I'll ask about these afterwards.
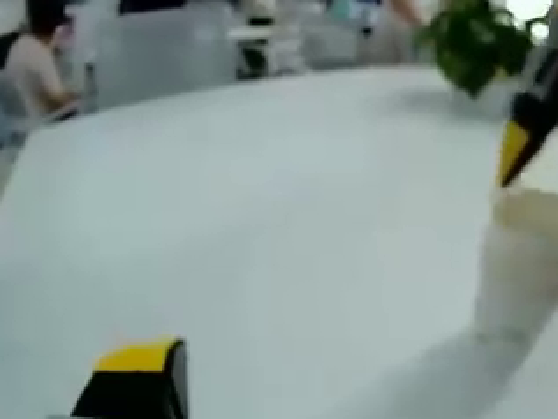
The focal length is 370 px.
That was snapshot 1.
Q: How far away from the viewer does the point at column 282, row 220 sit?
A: Approx. 18.0 in
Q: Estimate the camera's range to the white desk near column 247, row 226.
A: Approx. 17.8 in
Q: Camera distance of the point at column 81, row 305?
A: Approx. 13.6 in
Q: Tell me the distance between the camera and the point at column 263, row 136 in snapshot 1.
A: Approx. 28.2 in
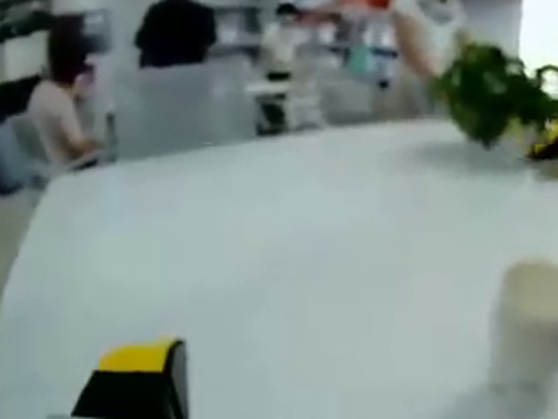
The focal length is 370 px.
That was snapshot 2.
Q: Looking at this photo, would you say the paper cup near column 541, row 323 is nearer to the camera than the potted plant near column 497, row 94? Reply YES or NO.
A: YES
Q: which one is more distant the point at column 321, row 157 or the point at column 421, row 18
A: The point at column 421, row 18
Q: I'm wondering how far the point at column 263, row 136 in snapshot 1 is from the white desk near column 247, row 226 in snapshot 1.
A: Approx. 12.1 in
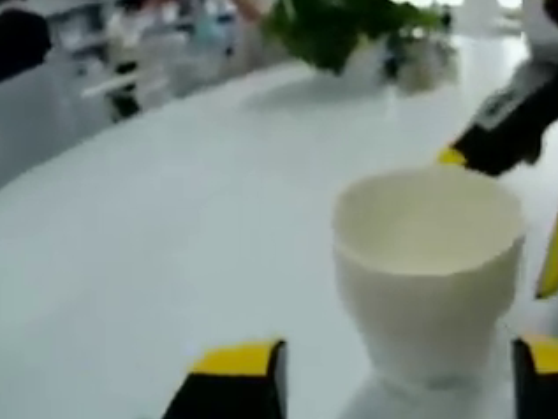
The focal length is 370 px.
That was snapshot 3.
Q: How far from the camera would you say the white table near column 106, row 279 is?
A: Approx. 13.7 in
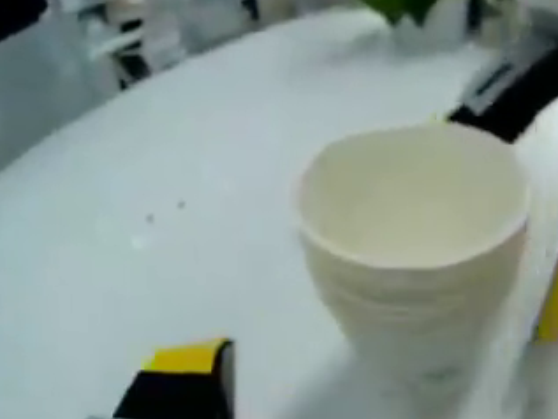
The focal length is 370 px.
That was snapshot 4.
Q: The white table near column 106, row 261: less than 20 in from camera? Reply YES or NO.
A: YES
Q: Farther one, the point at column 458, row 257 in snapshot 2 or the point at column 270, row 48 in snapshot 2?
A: The point at column 270, row 48 in snapshot 2
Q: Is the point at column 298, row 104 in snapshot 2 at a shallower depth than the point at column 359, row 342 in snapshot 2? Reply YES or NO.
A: NO
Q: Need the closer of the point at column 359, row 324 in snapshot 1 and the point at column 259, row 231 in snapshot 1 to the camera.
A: The point at column 359, row 324 in snapshot 1
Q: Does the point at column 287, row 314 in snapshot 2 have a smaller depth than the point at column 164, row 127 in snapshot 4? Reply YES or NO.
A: YES
